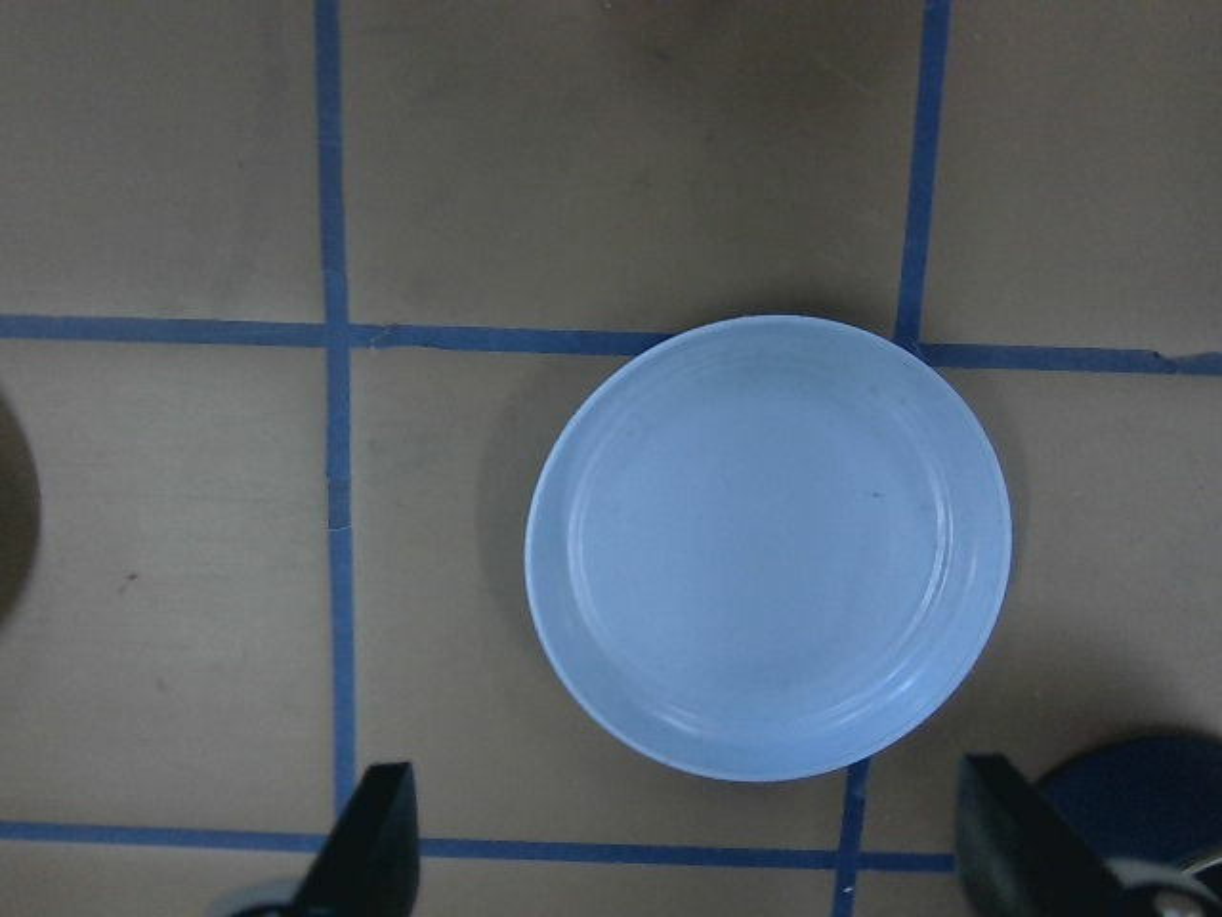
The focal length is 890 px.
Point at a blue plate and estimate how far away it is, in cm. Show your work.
Location: (770, 524)
Endpoints: (526, 548), (1009, 548)
Span in the image = 1009 - 526 = 483 px
Real span ~ 20.0 cm
Depth = focal length * real span / span in the image = 890 * 20.0 / 483 = 36.9 cm
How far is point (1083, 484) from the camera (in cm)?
38.4
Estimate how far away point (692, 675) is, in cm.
39.8
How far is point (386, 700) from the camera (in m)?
0.407
